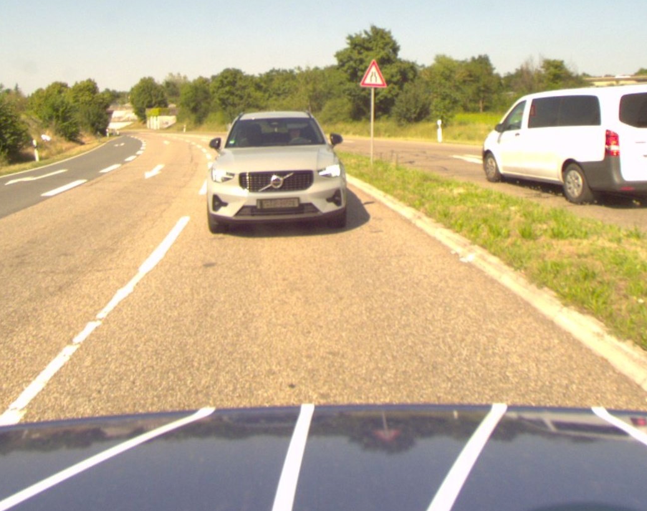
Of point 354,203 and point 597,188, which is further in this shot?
point 354,203

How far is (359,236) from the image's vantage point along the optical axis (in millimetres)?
7950

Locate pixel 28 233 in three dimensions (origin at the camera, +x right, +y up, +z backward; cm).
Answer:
(-462, 36, -890)

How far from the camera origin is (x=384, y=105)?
1789 inches

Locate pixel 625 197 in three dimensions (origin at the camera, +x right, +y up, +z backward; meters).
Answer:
(4.06, 0.81, -7.80)

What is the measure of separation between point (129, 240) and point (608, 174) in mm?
6873

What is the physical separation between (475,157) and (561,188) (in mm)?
10982

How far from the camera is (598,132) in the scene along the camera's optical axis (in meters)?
8.28

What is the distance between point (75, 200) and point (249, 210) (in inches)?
277

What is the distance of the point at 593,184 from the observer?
332 inches

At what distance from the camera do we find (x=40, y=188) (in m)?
14.9

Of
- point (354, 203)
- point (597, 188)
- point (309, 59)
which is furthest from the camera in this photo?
point (309, 59)

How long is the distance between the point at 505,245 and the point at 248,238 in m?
3.53

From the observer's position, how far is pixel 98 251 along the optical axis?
7.54 metres

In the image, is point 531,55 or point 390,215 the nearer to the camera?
point 390,215

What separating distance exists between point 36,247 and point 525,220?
6.55 meters

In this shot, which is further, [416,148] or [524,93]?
[524,93]

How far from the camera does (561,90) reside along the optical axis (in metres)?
65.4

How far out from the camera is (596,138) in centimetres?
821

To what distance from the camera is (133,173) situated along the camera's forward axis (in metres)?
18.1

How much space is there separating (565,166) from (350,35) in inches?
1537

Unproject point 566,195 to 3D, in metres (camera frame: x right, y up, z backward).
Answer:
(3.95, 1.01, -9.38)

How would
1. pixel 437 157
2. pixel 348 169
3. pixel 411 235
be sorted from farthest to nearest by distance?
pixel 437 157, pixel 348 169, pixel 411 235
